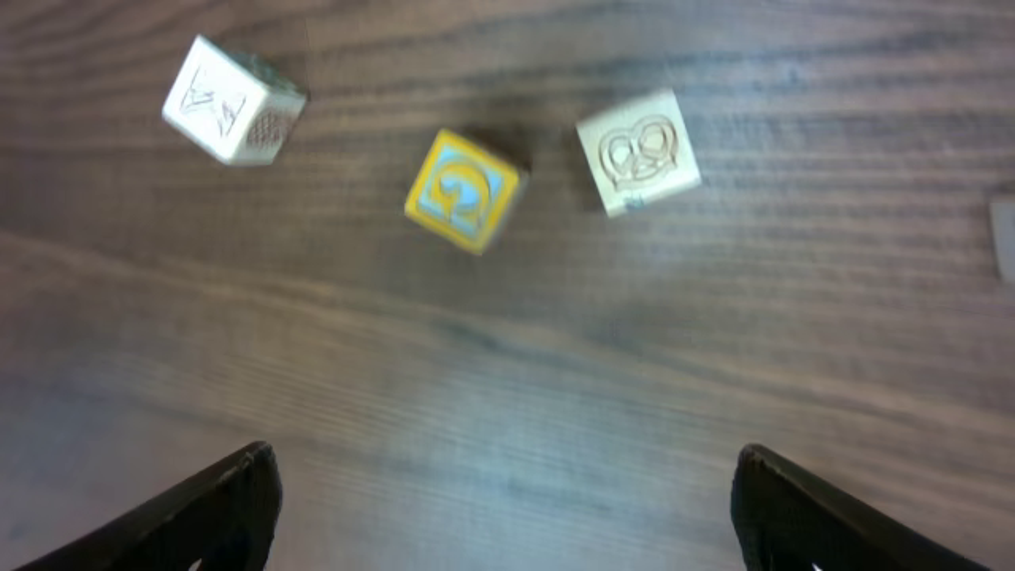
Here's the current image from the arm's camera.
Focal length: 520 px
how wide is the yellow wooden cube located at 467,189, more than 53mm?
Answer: No.
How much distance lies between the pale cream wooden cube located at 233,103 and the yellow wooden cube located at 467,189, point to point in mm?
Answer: About 86mm.
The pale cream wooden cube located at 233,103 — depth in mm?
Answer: The depth is 173mm.
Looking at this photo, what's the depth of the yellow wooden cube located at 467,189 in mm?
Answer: It's roughly 166mm from the lens.
